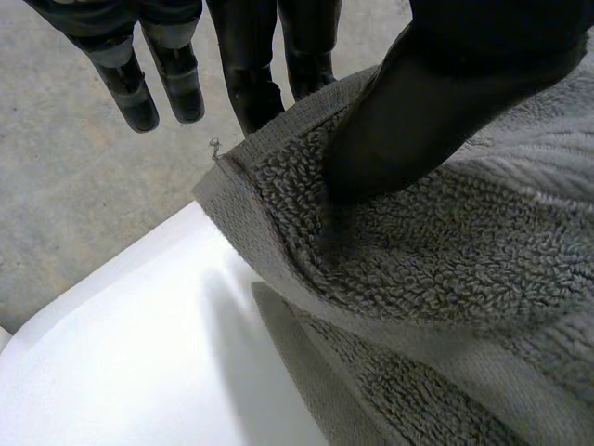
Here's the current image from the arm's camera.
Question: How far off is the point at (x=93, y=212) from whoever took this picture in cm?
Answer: 57.1 cm.

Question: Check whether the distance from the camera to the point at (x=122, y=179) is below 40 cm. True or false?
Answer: False.

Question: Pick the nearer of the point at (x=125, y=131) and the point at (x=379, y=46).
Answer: The point at (x=125, y=131).

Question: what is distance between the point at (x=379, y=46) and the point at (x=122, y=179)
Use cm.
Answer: 49.0 cm.

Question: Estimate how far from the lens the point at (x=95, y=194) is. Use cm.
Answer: 56.4 cm.

